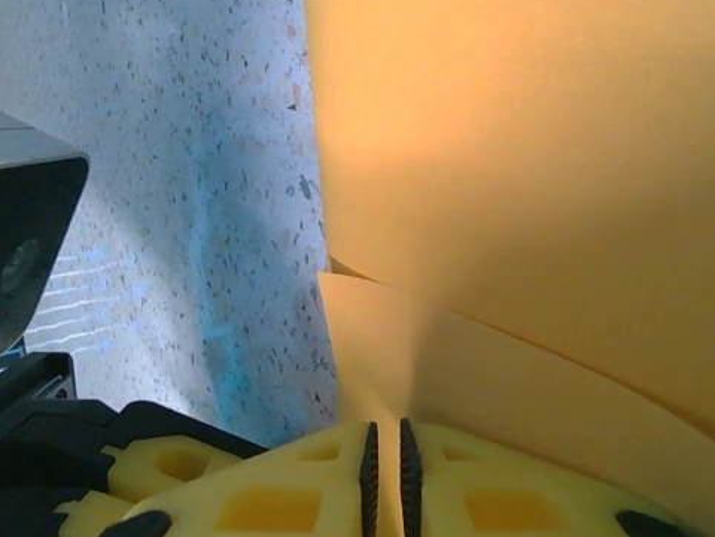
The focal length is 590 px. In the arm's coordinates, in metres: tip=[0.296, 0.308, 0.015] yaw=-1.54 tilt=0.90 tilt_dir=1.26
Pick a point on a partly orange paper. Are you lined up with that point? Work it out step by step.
Partly orange paper: at (417, 361)
Going straight down, the gripper lands at: (426, 434)
Error right in the image ≈ -0.001 m
Error up in the image ≈ 0.013 m
Image right, in the arm's axes = (cos(yaw), sin(yaw)) = (cos(-1.54), sin(-1.54)) = (0.031, -1.000)
Image up, in the arm's axes = (-sin(yaw), cos(yaw)) = (1.000, 0.031)
Move = error right × image right + error up × image up = -0.001 × (0.031, -1.000) + 0.013 × (1.000, 0.031) = (0.013, 0.001) m
New position = tip + move = (0.296, 0.308) + (0.013, 0.001) = (0.309, 0.309) m
Length of the move = √(0.013² + 0.001²) = 0.013 m
Lined up (within 0.02 m)? 0.013 < 0.02, so yes
